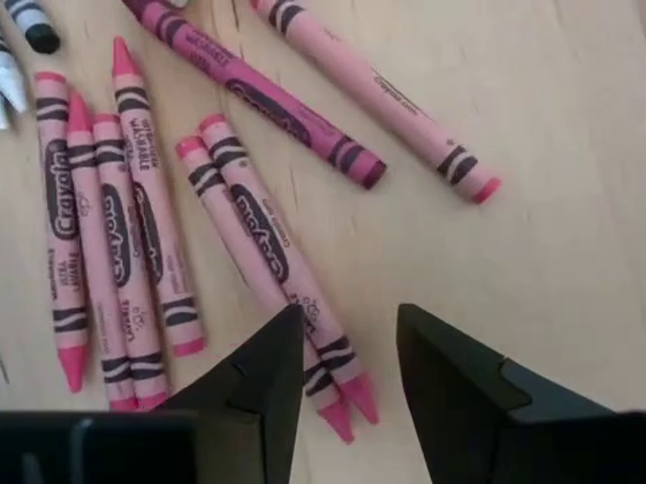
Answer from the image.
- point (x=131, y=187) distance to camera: 12.0cm
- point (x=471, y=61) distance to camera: 11.5cm
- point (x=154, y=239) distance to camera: 11.6cm
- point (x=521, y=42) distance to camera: 11.4cm
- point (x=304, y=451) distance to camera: 11.8cm
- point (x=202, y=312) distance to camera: 11.9cm
